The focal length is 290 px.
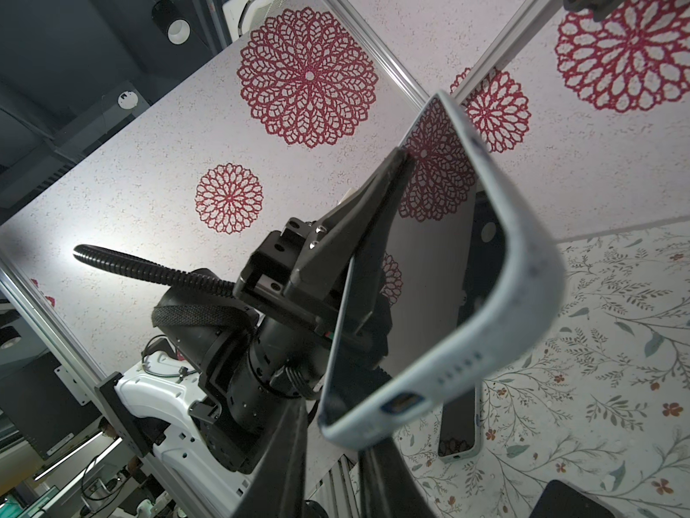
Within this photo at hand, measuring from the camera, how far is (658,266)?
0.468 m

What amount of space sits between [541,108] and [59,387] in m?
1.264

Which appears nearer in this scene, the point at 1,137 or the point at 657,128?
the point at 657,128

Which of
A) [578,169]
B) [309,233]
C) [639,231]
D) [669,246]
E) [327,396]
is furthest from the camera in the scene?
[578,169]

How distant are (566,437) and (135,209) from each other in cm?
90.3

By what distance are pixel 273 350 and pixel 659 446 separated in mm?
394

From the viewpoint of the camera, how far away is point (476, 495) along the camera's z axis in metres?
0.398

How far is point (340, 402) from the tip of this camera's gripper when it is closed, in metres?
0.019

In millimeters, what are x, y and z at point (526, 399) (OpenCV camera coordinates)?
(276, 201, 458)

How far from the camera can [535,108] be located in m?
0.606

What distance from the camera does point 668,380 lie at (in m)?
0.342

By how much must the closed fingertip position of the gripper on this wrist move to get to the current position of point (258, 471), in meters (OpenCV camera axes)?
(-0.014, -0.004, -0.031)

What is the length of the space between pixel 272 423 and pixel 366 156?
686 millimetres

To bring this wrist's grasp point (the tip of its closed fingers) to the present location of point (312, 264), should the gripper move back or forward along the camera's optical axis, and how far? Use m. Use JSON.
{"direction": "forward", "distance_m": 0.053}

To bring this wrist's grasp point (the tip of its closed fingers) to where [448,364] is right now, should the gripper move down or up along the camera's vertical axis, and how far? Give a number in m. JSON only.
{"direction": "up", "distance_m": 0.031}

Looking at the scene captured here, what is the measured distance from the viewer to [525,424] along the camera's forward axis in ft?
1.398

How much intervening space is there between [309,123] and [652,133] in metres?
0.676

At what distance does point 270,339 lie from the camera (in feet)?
0.616

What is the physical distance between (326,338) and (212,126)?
74.6 cm

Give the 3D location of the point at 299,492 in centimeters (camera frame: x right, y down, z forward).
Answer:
(-1.1, 5.3, 7.1)

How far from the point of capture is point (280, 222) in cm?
73.3

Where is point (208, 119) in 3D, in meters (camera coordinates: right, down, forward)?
(-0.355, -0.338, 0.726)

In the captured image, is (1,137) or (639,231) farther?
(1,137)

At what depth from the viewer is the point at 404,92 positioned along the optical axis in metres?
0.810

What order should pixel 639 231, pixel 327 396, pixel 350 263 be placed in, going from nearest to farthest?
1. pixel 327 396
2. pixel 350 263
3. pixel 639 231

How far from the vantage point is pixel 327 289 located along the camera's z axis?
0.500 ft

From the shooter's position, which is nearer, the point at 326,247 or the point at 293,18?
the point at 326,247
